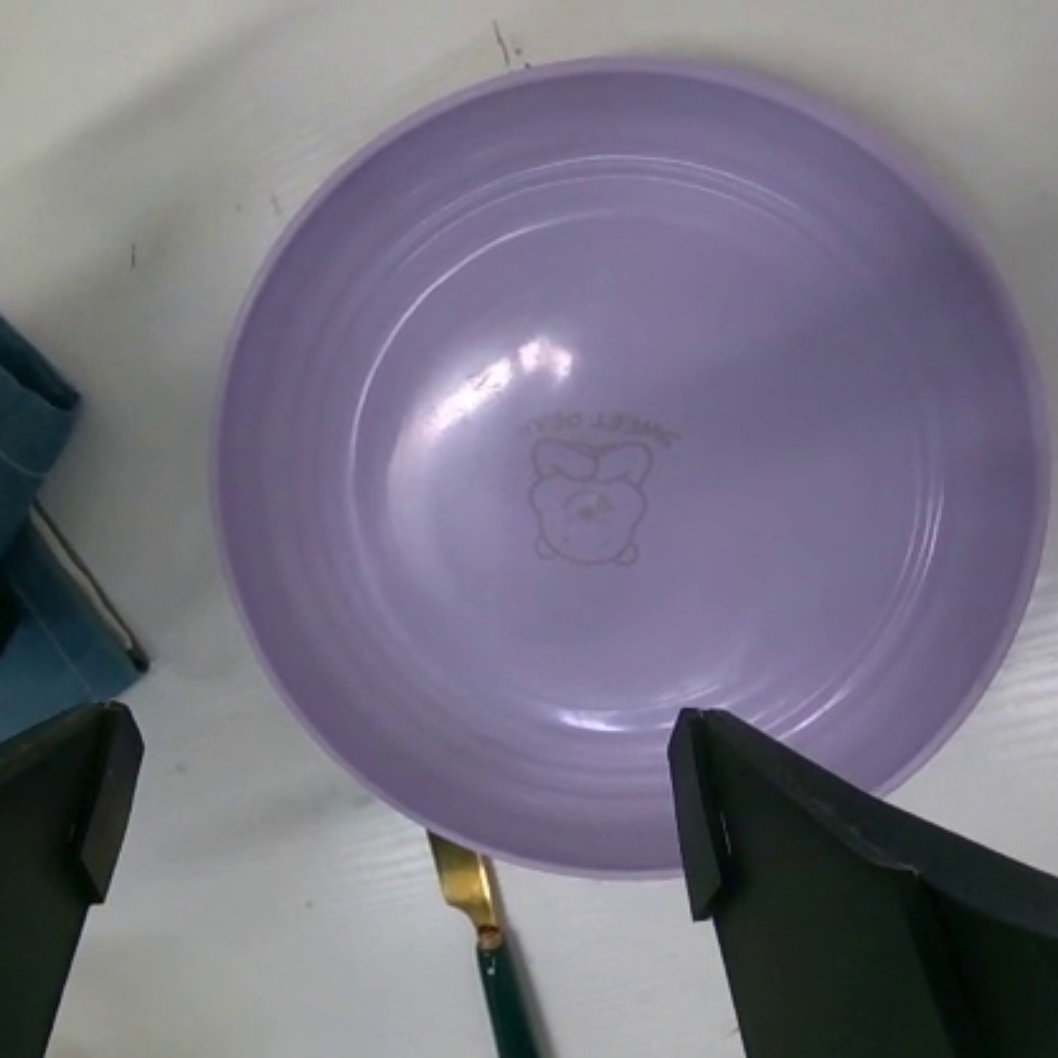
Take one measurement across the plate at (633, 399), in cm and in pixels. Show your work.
Physical size: about 19.9 cm
Edge pixels: (241, 610), (1011, 310)
Size in the image = sqrt((1011 - 241)^2 + (610 - 310)^2) = 826 px
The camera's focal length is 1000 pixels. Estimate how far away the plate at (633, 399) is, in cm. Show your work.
Depth = focal length * physical size / size in the image = 1000 * 19.9 / 826 = 24.1 cm
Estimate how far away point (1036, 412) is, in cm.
21.1
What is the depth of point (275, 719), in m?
0.313
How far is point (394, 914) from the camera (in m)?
0.324
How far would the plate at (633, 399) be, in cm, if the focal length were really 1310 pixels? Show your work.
Depth = focal length * physical size / size in the image = 1310 * 19.9 / 826 = 31.6 cm
